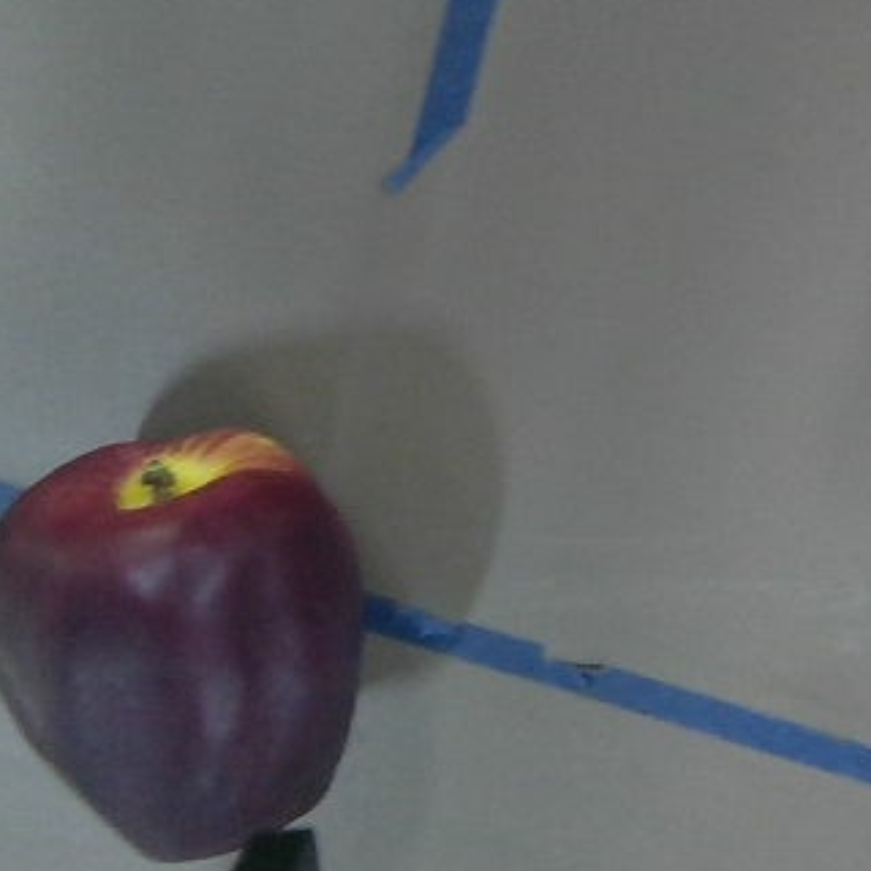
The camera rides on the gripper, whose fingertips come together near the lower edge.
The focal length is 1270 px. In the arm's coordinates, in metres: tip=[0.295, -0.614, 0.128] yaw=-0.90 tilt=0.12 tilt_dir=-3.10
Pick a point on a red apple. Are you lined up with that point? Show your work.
Red apple: at (172, 586)
Where the gripper would land: (697, 530)
Offset right in the image ≈ -0.098 m
Offset up in the image ≈ 0.007 m (measured parallel to the ground, though from here the point appears below the landing spot)
Image right, in the arm's axes = (cos(yaw), sin(yaw)) = (cos(-0.90), sin(-0.90)) = (0.622, -0.783)
Image up, in the arm's axes = (-sin(yaw), cos(yaw)) = (0.783, 0.622)
Move = offset right · image right + offset up · image up = -0.098 · (0.622, -0.783) + 0.007 · (0.783, 0.622) = (-0.055, 0.081) m
Target = tip + move = (0.295, -0.614) + (-0.055, 0.081) = (0.240, -0.533) m
Distance to move = √((-0.055)² + 0.081²) = 0.098 m
Lined up (within 0.02 m)? 0.098 ≥ 0.02, so no
